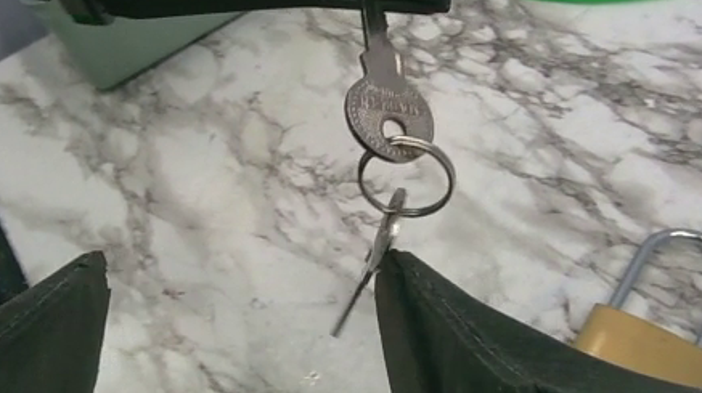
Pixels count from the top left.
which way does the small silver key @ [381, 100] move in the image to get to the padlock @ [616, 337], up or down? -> Down
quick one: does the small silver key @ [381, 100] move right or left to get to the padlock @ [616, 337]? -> Right
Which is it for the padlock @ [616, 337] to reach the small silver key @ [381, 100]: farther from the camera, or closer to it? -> Closer
